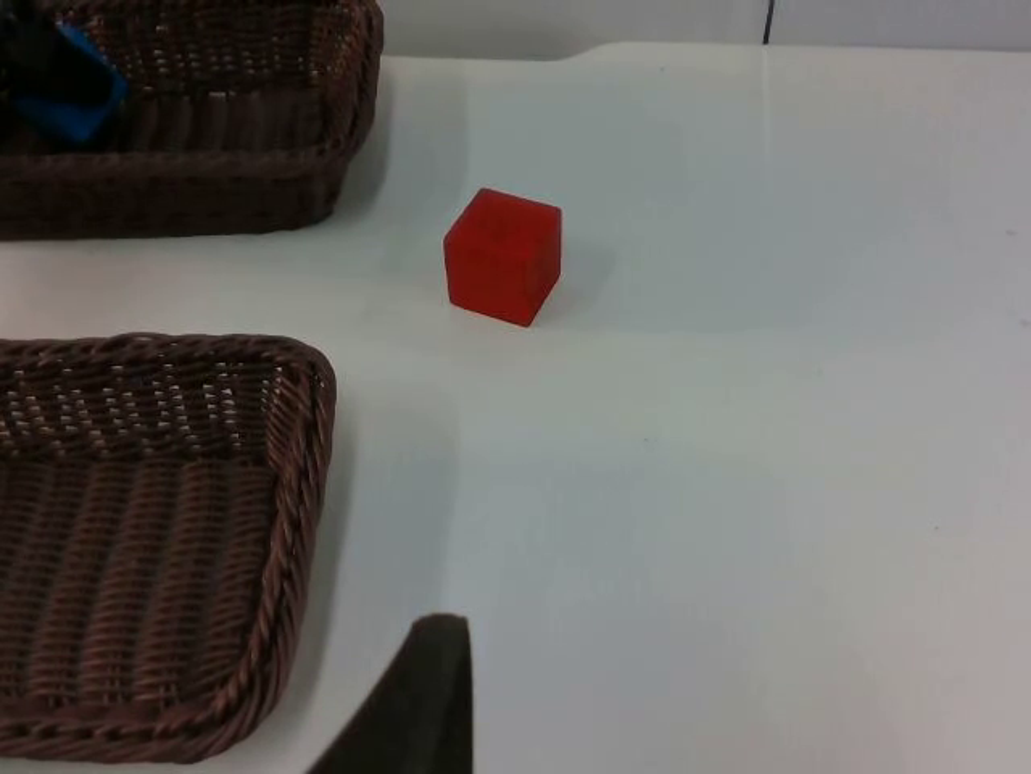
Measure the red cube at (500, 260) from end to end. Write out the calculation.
Actual span ≈ 6.6 cm
Edges: (486, 315), (518, 197)
Span in pixels = √((518 − 486)² + (315 − 197)²) = 122 px
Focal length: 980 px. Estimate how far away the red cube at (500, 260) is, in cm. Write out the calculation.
Depth = focal length × actual span / span in pixels = 980 × 6.6 / 122 = 53.0 cm
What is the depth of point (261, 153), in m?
0.536
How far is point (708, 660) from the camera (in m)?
0.409
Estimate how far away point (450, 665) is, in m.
0.098
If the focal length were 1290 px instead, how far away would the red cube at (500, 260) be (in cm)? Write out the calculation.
Depth = focal length × actual span / span in pixels = 1290 × 6.6 / 122 = 69.8 cm
